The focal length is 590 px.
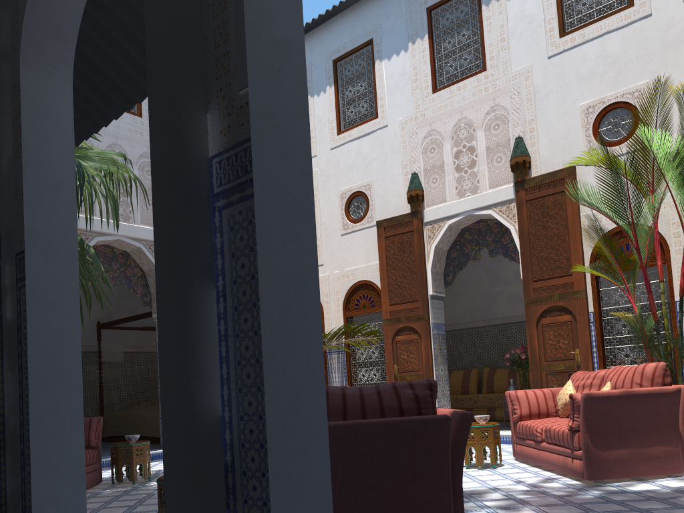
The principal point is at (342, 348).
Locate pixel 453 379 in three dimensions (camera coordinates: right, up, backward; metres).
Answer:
(1.62, -0.44, -8.48)

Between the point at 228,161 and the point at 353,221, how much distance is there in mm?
5925

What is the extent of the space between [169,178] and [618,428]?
3122 mm

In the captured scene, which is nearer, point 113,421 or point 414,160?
point 414,160

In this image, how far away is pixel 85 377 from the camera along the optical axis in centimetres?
855

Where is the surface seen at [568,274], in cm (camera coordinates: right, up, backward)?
(206, 67, -531)

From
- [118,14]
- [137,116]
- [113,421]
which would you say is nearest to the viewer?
[118,14]

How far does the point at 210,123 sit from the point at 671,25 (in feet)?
16.8

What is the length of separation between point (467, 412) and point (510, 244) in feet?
14.2

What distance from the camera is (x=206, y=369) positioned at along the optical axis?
125 cm

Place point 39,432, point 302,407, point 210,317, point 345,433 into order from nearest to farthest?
point 302,407
point 210,317
point 39,432
point 345,433

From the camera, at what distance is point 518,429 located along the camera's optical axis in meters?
4.48

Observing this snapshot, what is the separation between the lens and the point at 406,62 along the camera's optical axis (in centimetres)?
658

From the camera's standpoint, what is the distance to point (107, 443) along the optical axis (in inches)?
313

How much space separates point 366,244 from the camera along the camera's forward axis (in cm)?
694

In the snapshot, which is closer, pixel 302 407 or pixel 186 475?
pixel 302 407

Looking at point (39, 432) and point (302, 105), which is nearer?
point (302, 105)

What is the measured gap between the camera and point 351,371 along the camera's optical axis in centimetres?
712

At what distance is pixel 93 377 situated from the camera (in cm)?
864

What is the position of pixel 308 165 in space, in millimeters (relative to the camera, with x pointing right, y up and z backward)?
(-62, 342, -1093)

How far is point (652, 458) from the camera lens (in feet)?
11.4

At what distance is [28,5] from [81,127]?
168 centimetres

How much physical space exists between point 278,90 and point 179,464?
0.74 m
